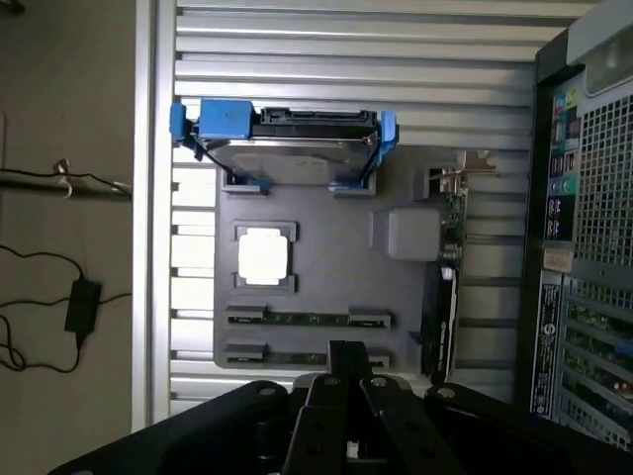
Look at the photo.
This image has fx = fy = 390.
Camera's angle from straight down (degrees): 2
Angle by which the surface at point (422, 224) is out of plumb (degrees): 89
